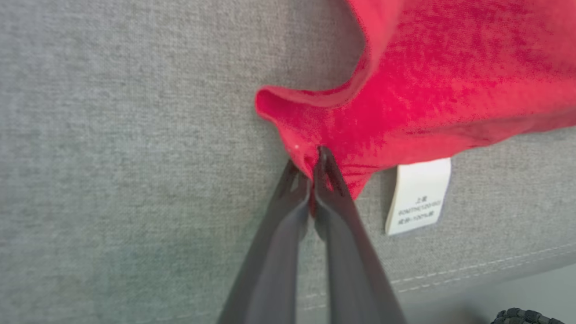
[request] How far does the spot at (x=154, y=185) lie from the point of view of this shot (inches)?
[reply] Estimated at 3.5 inches.
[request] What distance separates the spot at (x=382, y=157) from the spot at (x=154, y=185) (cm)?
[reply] Somewhere around 8.0 centimetres.
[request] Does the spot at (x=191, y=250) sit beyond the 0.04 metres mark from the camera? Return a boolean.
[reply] true
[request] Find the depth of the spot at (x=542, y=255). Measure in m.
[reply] Roughly 0.138 metres from the viewpoint.
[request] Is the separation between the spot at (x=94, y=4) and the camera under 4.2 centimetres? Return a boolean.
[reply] false
